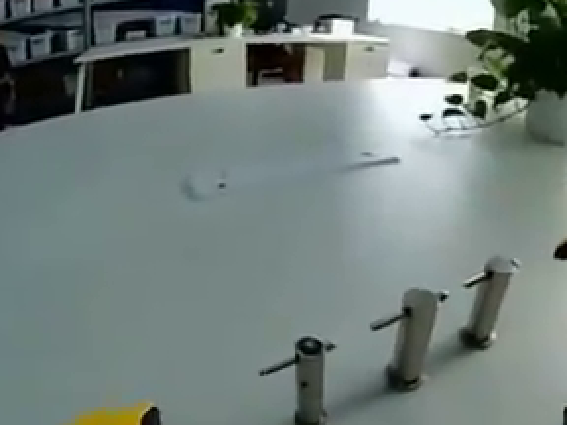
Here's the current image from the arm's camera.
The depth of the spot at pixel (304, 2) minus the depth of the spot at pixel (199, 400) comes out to 5.23 m.
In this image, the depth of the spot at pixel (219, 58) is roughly 2.83 m.
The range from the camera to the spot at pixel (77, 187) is 0.51 m.
